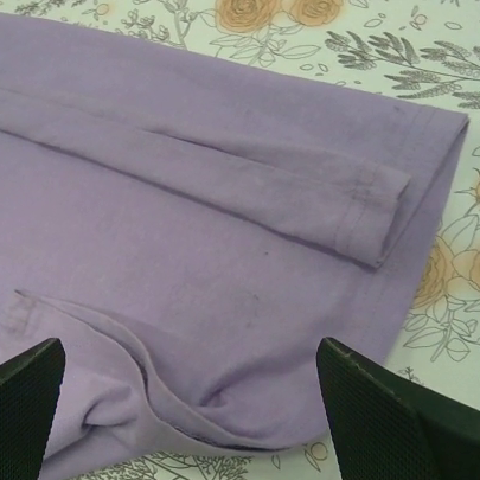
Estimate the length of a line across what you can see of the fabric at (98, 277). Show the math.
Physical size ≈ 25.1 cm
Edges: (57, 478), (146, 43)
Size in pixels = √((146 − 57)² + (478 − 43)²) = 444 px
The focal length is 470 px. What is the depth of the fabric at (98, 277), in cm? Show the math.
Depth = focal length × physical size ÷ size in pixels = 470 × 25.1 ÷ 444 = 26.6 cm
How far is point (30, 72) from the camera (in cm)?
29.7
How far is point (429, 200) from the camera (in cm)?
21.5
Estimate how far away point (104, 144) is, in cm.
26.6
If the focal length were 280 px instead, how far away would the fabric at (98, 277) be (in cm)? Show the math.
Depth = focal length × physical size ÷ size in pixels = 280 × 25.1 ÷ 444 = 15.8 cm
